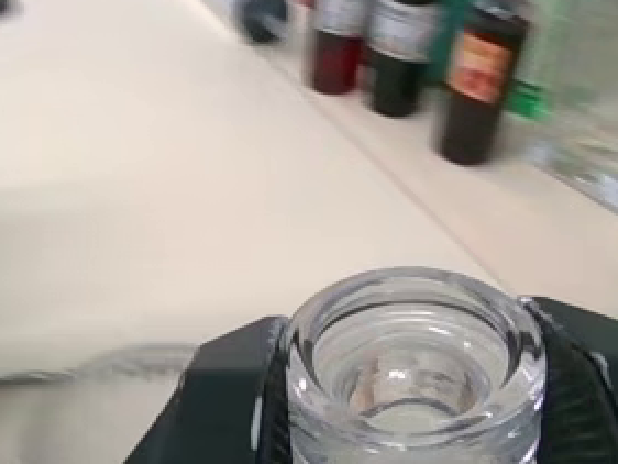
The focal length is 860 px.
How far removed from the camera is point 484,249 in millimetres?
455

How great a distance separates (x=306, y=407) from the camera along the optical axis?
0.282 feet

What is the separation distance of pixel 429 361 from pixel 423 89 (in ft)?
1.61

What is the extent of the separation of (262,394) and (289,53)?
57.7 cm

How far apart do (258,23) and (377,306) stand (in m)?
0.55

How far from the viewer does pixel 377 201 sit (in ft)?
1.58

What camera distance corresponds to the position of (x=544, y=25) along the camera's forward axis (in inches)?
20.08

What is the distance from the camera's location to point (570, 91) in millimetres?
516

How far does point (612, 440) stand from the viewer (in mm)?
68

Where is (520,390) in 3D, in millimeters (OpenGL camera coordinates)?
(21, -16, -86)

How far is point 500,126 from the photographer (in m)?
0.52

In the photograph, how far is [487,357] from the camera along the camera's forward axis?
9.5 cm

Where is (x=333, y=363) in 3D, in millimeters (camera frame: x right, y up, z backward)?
(3, -15, -97)

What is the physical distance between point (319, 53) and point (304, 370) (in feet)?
1.64

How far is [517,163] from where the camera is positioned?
0.54 metres

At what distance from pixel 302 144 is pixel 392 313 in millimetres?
430

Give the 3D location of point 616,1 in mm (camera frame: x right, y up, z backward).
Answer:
(168, 126, -475)
